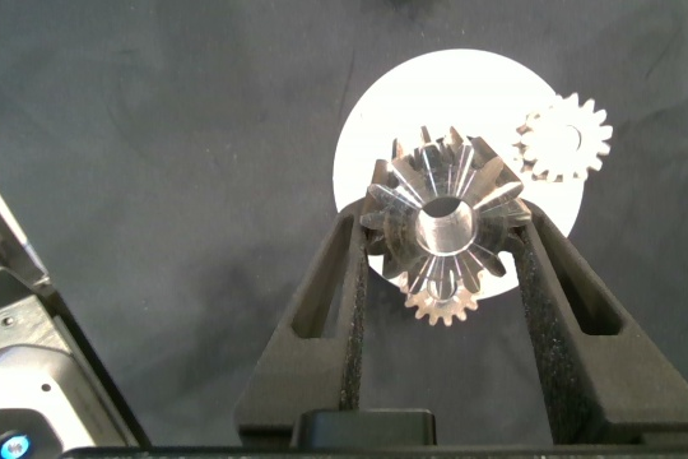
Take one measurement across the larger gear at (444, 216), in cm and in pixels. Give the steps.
Physical size ≈ 4.2 cm
Endpoints: (383, 273), (503, 162)
Apparent size = sqrt((503 - 383)^2 + (273 - 162)^2) = 163 px
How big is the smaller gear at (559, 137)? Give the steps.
Physical size ≈ 4.2 cm
Endpoints: (520, 139), (610, 135)
Apparent size = sqrt((610 - 520)^2 + (139 - 135)^2) = 90 px
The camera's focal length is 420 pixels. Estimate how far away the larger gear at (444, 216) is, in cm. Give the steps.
Depth = focal length * physical size / apparent size = 420 * 4.2 / 163 = 10.8 cm
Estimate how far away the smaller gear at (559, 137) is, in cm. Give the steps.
Depth = focal length * physical size / apparent size = 420 * 4.2 / 90 = 19.6 cm
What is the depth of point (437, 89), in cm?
22.1
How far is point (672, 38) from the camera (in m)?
0.217
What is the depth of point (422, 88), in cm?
22.2
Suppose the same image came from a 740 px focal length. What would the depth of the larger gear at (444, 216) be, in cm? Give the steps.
Depth = focal length * physical size / apparent size = 740 * 4.2 / 163 = 19.1 cm
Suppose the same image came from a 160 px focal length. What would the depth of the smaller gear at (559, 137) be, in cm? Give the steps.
Depth = focal length * physical size / apparent size = 160 * 4.2 / 90 = 7.5 cm
